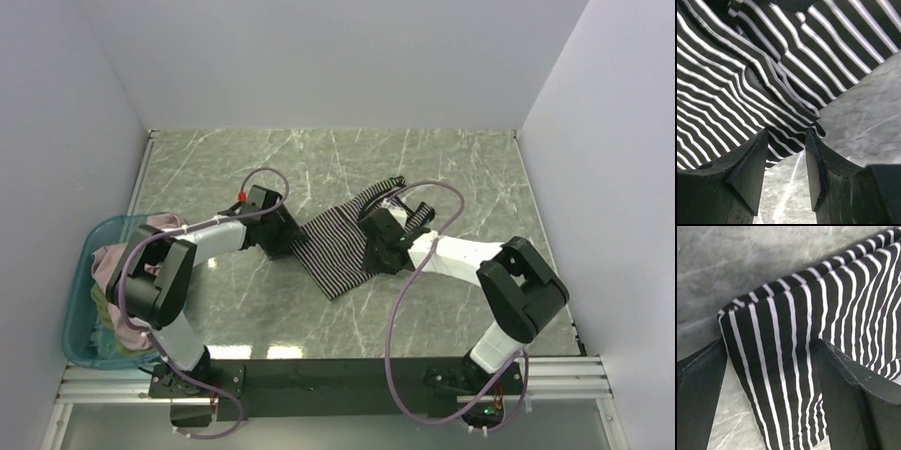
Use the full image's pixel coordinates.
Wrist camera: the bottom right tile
Along the approach axis only, how far from the fingertips to the striped cloth at (845,311)? A rough figure will do.
Answer: 27 mm
On which side, left or right, of the fingers is the striped cloth at (845,311)?
Answer: Right
